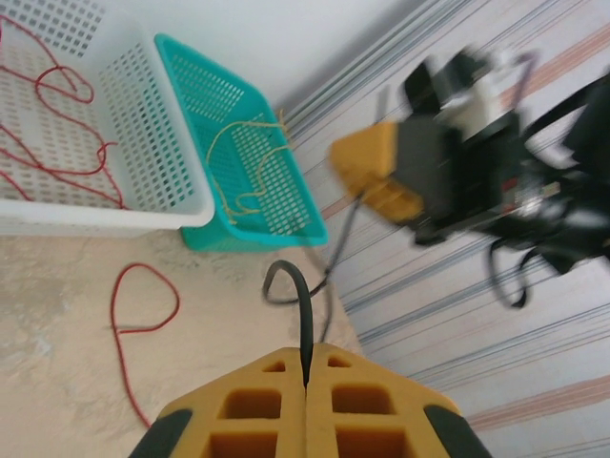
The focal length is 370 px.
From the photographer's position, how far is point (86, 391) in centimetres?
32.9

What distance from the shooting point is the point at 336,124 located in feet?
2.958

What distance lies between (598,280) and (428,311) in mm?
295

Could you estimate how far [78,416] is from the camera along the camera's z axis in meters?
0.315

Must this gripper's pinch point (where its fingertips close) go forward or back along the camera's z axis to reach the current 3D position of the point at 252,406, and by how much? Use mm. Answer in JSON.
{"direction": "back", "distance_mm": 21}

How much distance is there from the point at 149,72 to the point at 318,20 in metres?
0.435

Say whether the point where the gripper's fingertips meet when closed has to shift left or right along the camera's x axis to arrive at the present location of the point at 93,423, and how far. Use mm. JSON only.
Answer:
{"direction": "left", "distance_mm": 182}

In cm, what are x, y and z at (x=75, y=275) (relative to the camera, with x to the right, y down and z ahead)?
(-22.9, 4.9, 37.5)

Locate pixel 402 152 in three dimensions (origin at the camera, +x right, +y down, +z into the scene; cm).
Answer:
(5.8, -4.2, 21.1)

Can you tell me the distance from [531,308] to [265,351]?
49.9cm

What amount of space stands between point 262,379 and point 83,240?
39.8 centimetres

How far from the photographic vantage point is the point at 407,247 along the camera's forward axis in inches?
31.56

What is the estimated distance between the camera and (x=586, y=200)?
0.238 metres

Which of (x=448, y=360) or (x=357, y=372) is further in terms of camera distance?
(x=448, y=360)

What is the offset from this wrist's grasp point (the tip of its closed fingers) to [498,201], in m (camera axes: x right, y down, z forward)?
(0.103, -0.047, 0.100)

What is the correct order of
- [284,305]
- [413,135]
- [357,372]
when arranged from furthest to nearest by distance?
[284,305] → [413,135] → [357,372]

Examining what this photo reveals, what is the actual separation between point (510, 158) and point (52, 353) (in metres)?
0.385

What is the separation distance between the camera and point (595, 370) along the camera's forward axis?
629mm

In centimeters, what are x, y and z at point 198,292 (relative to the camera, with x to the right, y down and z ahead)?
(-13.6, 8.7, 49.4)

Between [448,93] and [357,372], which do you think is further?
[448,93]

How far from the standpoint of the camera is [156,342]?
16.10 inches

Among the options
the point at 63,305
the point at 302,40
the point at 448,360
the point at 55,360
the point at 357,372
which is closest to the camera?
the point at 357,372

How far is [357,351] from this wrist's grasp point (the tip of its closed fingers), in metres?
0.701

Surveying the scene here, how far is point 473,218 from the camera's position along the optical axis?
206mm

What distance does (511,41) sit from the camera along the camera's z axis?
715 millimetres

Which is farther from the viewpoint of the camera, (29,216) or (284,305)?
(284,305)

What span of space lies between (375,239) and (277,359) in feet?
2.544
